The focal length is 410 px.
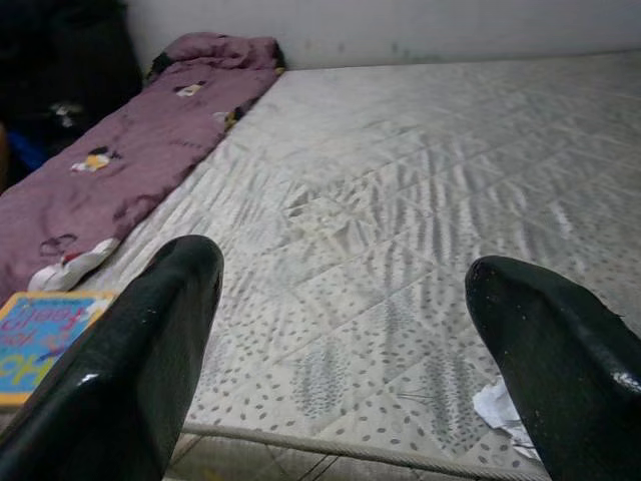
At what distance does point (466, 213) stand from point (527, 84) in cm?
66.3

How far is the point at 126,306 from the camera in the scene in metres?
0.067

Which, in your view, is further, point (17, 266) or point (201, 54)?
point (201, 54)

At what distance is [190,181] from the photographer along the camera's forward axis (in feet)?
2.797

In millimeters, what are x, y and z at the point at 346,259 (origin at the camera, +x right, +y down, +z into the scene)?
(35, 26, 607)

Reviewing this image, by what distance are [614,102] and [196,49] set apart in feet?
4.062

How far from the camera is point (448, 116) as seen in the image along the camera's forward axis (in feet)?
3.200

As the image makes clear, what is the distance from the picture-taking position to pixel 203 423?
42.8 cm

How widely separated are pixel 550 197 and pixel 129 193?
2.512 feet

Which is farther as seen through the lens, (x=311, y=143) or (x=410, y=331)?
(x=311, y=143)

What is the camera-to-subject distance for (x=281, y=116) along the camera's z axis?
1.083 m

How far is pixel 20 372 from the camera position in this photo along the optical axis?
491 millimetres

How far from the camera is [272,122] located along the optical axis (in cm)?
105.9

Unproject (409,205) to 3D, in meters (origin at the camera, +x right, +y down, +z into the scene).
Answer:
(0.149, -0.062, 0.699)

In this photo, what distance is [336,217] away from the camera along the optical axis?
694 mm

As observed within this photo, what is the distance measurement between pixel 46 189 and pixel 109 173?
12.8 cm

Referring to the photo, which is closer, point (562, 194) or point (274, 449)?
point (274, 449)

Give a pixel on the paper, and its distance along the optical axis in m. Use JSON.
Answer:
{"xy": [505, 411], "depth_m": 0.387}
